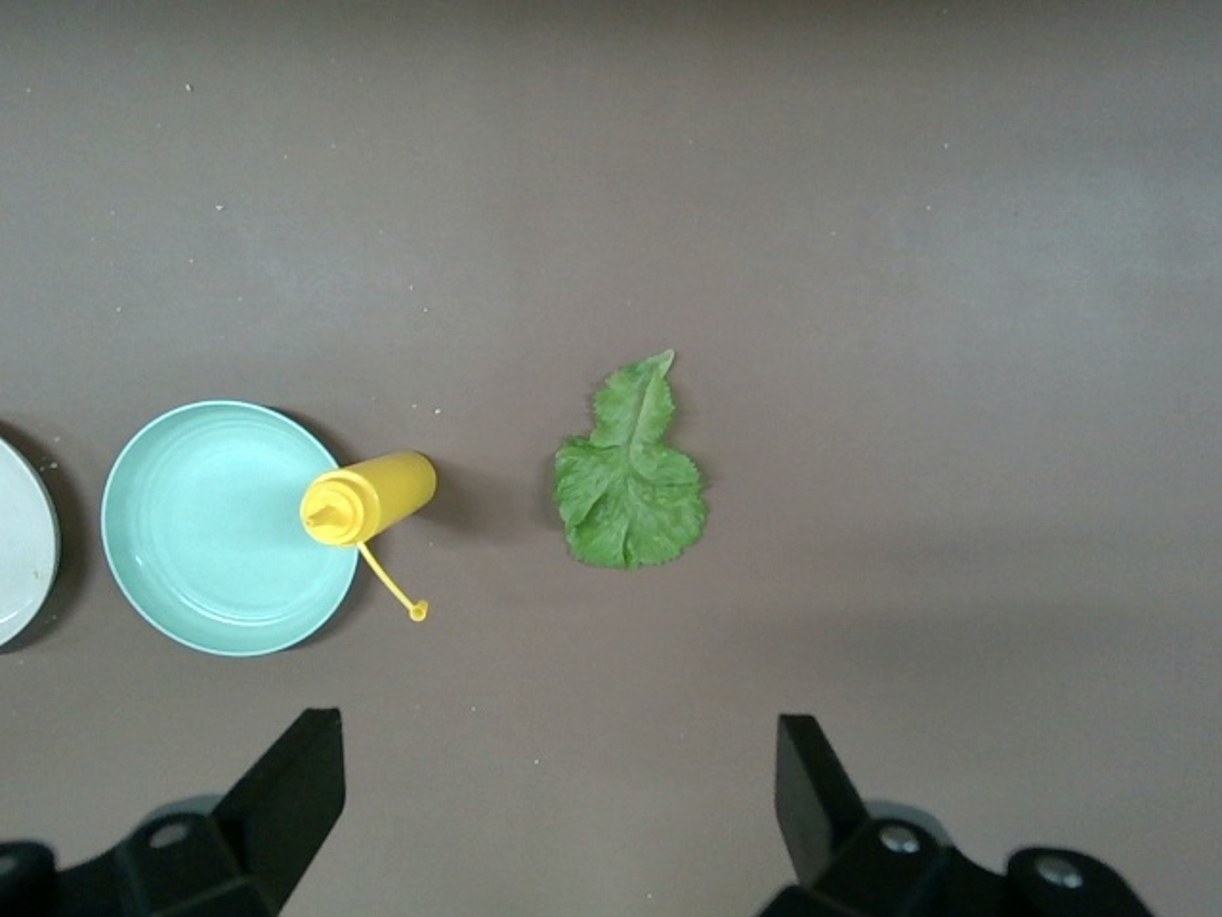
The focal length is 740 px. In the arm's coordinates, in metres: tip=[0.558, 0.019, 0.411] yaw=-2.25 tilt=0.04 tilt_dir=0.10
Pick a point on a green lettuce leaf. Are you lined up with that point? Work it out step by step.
Green lettuce leaf: at (631, 501)
Going straight down, the gripper lands at: (610, 492)
Offset right in the image ~ 0.015 m
Offset up in the image ~ -0.007 m
Image right, in the arm's axes = (cos(yaw), sin(yaw)) = (cos(-2.25), sin(-2.25)) = (-0.628, -0.778)
Image up, in the arm's axes = (-sin(yaw), cos(yaw)) = (0.778, -0.628)
Move = offset right * image right + offset up * image up = 0.015 * (-0.628, -0.778) + (-0.007) * (0.778, -0.628) = (-0.015, -0.007) m
Target = tip + move = (0.558, 0.019) + (-0.015, -0.007) = (0.543, 0.012) m
Length of the move = sqrt((-0.015)**2 + (-0.007)**2) = 0.017 m
Lined up (within 0.02 m)? 0.017 < 0.02, so yes
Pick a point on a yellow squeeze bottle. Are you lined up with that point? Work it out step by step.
Yellow squeeze bottle: at (350, 505)
Going straight down, the gripper lands at: (610, 492)
Offset right in the image ~ -0.147 m
Offset up in the image ~ 0.013 m
Image right, in the arm's axes = (cos(yaw), sin(yaw)) = (cos(-2.25), sin(-2.25)) = (-0.628, -0.778)
Image up, in the arm's axes = (-sin(yaw), cos(yaw)) = (0.778, -0.628)
Move = offset right * image right + offset up * image up = -0.147 * (-0.628, -0.778) + 0.013 * (0.778, -0.628) = (0.102, 0.106) m
Target = tip + move = (0.558, 0.019) + (0.102, 0.106) = (0.660, 0.125) m
Length of the move = sqrt(0.102**2 + 0.106**2) = 0.147 m
Lined up (within 0.02 m)? 0.147 >= 0.02, so no
